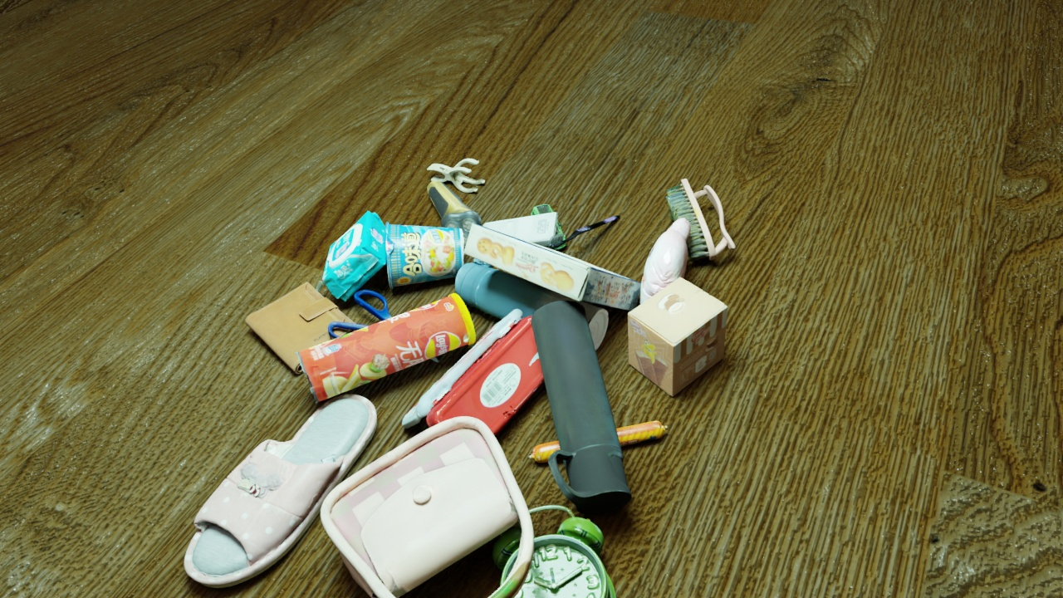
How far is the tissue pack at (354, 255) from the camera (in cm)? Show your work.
Opposite edges: (324, 284), (385, 227)
Real span parallel to the image plane ~ 12.3 cm
Span in the image = sqrt((385 - 324)**2 + (284 - 227)**2) = 83 px
Focal length ~ 760 px
Depth = focal length * real span / span in the image = 760 * 12.3 / 83 = 112.6 cm
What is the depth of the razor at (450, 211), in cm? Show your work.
Opposite edges: (430, 181), (479, 224)
Real span parallel to the image plane ~ 10.4 cm
Span in the image = sqrt((479 - 430)**2 + (224 - 181)**2) = 65 px
Depth = focal length * real span / span in the image = 760 * 10.4 / 65 = 121.6 cm
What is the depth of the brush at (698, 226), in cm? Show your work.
Opposite edges: (681, 179), (717, 255)
Real span parallel to the image plane ~ 12.3 cm
Span in the image = sqrt((717 - 681)**2 + (255 - 179)**2) = 84 px
Depth = focal length * real span / span in the image = 760 * 12.3 / 84 = 111.3 cm
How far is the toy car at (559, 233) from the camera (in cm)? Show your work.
Opposite edges: (539, 204), (562, 250)
Real span parallel to the image plane ~ 7.8 cm
Span in the image = sqrt((562 - 539)**2 + (250 - 204)**2) = 51 px
Depth = focal length * real span / span in the image = 760 * 7.8 / 51 = 116.2 cm
